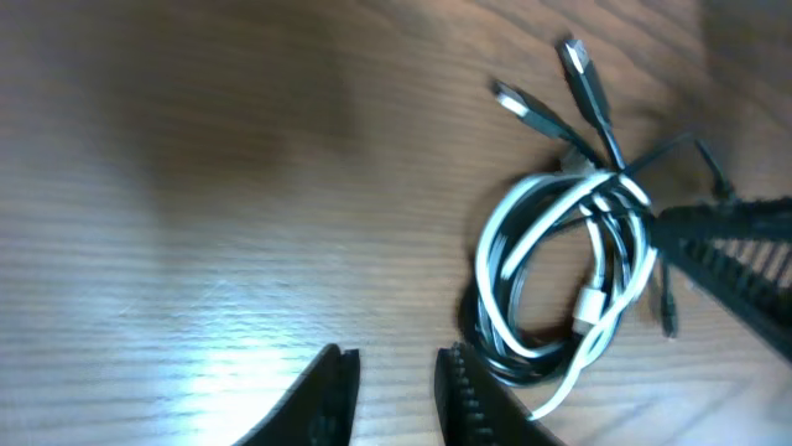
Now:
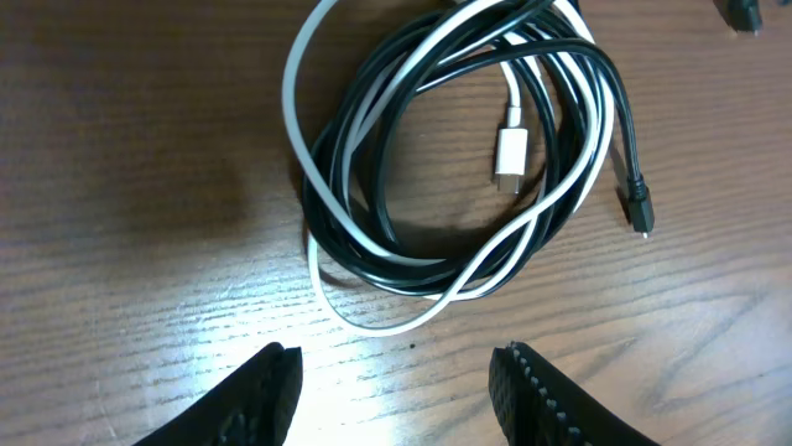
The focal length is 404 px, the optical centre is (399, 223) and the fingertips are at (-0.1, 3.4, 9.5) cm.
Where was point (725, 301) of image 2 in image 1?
[721, 384]
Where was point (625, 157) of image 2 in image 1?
[663, 282]
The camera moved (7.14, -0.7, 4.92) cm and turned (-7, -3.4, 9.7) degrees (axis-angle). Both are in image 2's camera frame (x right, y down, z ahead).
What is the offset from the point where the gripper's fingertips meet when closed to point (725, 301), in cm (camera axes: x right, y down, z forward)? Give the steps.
Same point in image 1: (721, 384)
Lens distortion: small
Corrected for the turn = (721, 384) rotated by (7, 3.4, -9.7) degrees = (770, 278)
Disparity in x = 770 - 725 = 45 px
Pixels from centre = 770 - 399 = 371 px
Depth = (focal length * move right - pixels from centre * move ahead) / disparity = (404 * 7.14 - 371 * 4.92) / 45 = (2884.56 - 1825.32) / 45 = 1059.24 / 45 = 23.5 cm
Right of the camera ≈ 19.3 cm
Down from the camera ≈ 4.6 cm
Offset = (right, down, depth) - fingertips = (19.3, 4.6, 23.5) - (-0.1, 3.4, 9.5) = (19.4, 1.2, 14.0) cm
Between the fingers? no
